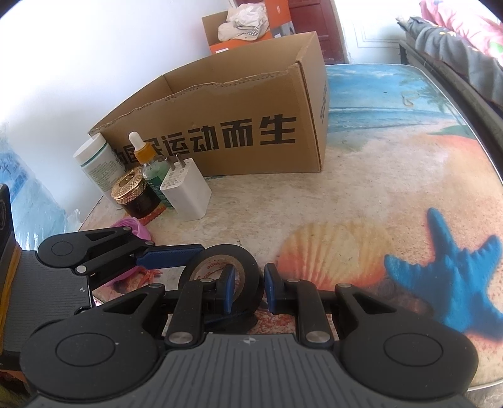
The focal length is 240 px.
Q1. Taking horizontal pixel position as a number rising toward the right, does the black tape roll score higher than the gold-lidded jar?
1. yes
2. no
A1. 1. yes

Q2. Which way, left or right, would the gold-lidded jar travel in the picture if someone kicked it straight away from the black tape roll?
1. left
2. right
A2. 1. left

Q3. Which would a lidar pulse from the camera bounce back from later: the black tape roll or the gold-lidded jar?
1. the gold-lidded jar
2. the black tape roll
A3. 1. the gold-lidded jar

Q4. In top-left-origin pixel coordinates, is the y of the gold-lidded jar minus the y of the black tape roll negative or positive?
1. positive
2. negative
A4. 2. negative

